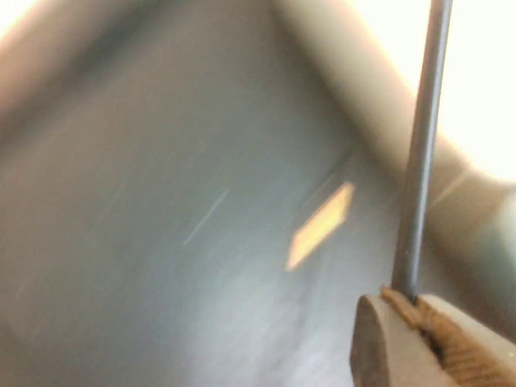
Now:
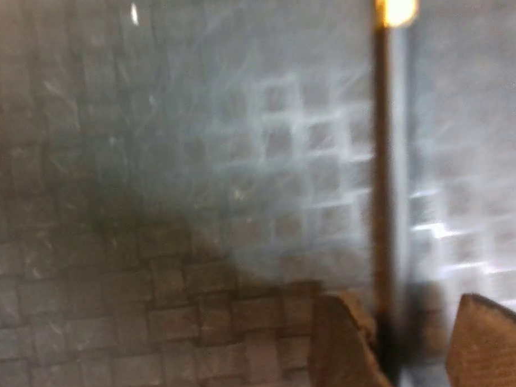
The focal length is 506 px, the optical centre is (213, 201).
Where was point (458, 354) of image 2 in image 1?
on the gripper
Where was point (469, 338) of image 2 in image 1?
on the gripper
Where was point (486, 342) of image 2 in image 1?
on the gripper
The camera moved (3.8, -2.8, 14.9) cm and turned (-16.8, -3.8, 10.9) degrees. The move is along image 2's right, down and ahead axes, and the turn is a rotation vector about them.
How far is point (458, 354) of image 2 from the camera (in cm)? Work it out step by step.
Same point in image 1: it moves with the camera, so can't triangulate
Depth ≈ 10.7 cm
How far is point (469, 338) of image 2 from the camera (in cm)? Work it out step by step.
Same point in image 1: it moves with the camera, so can't triangulate
Depth ≈ 10.1 cm
